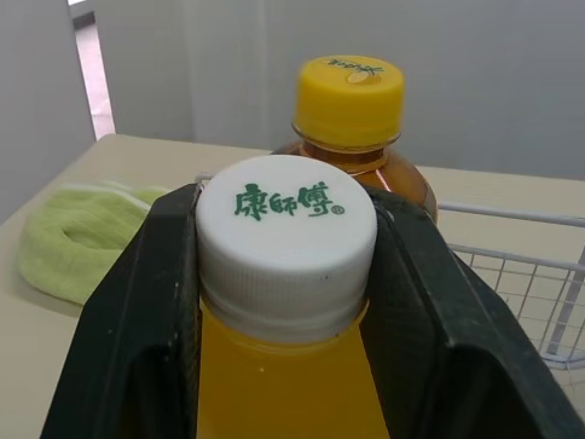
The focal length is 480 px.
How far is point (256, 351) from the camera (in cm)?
8.4
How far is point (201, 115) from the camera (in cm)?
98.2
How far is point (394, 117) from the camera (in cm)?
9.9
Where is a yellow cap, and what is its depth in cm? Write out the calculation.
Location: (349, 96)
Edges: (297, 96), (402, 107)
Size in pixels = √((402 - 297)² + (107 - 96)²) = 106 px
Actual size ≈ 2.2 cm
Depth = focal length · actual size / size in pixels = 480 · 2.2 / 106 = 10.0 cm
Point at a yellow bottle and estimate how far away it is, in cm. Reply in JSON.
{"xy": [285, 224], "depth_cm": 7.8}
